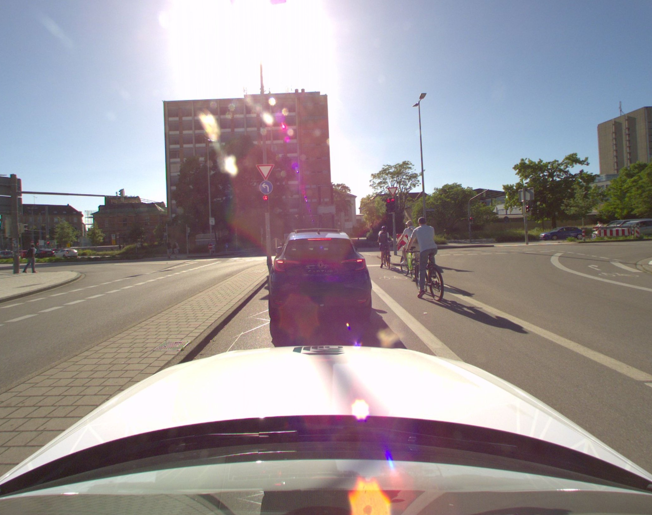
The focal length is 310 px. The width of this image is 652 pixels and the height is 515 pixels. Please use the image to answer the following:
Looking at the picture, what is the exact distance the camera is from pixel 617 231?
2418 cm

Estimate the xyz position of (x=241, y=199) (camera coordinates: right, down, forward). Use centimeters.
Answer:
(-1448, -973, 5042)

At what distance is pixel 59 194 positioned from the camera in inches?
817

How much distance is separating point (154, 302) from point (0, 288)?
923cm

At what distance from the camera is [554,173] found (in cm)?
4696

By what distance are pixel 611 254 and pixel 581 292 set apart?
9.24 m

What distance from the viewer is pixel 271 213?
5201 cm

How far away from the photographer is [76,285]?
11376mm

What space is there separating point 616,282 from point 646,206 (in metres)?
58.1

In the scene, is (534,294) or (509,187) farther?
(509,187)

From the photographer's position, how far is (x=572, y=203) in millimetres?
41859

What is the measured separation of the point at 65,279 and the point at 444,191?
43.8 metres

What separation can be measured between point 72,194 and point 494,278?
27202 millimetres

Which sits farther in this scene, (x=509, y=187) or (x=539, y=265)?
(x=509, y=187)

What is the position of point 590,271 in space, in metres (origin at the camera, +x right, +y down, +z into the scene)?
(8.74, 0.41, 10.62)

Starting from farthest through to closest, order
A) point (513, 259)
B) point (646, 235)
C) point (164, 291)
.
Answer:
point (646, 235)
point (513, 259)
point (164, 291)

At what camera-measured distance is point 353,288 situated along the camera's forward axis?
498 cm

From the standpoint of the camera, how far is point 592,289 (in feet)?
25.6

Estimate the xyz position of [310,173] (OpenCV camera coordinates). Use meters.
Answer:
(-4.38, -21.66, 78.21)

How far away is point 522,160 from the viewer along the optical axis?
4574 centimetres

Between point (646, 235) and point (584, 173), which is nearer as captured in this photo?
point (646, 235)

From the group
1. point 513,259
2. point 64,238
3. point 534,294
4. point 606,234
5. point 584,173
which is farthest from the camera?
point 64,238

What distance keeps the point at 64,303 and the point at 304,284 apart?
6976 millimetres
